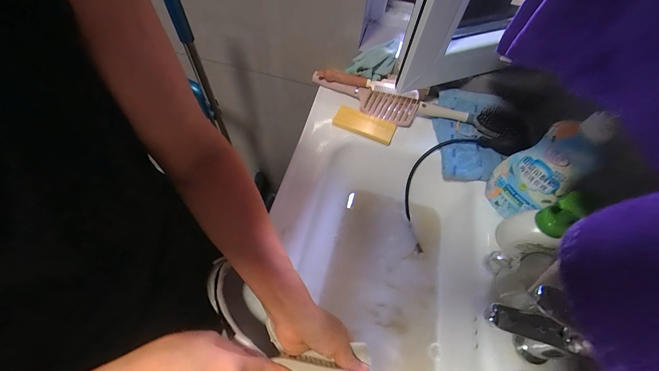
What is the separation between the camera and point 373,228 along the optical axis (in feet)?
2.064

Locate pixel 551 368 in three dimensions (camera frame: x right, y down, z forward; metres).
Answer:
(0.316, 0.260, 0.400)

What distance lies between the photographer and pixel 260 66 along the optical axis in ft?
2.835

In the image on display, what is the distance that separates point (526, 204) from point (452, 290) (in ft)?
0.665

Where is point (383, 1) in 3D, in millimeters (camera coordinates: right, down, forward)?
(150, -510, 780)

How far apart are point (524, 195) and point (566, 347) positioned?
0.772ft

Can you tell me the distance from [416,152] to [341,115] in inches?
7.63

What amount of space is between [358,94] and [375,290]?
0.461 m

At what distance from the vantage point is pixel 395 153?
654 millimetres

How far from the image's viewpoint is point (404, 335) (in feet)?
1.679

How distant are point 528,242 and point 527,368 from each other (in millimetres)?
185

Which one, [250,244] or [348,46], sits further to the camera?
[348,46]

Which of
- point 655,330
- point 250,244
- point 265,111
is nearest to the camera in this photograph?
point 250,244

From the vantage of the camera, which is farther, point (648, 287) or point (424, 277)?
point (424, 277)

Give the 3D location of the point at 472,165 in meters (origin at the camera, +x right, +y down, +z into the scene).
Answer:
(0.307, -0.042, 0.604)

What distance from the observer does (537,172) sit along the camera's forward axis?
44.6 centimetres

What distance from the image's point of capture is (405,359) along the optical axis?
1.618 feet

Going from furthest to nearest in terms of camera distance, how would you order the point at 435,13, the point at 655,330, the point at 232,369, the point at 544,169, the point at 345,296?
the point at 435,13 > the point at 345,296 > the point at 544,169 > the point at 655,330 > the point at 232,369

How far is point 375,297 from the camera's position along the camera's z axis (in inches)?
21.47

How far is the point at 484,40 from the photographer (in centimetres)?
61.5

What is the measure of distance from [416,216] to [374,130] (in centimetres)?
21.9

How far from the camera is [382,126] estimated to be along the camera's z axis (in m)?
0.655

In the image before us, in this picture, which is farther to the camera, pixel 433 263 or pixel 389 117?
pixel 389 117
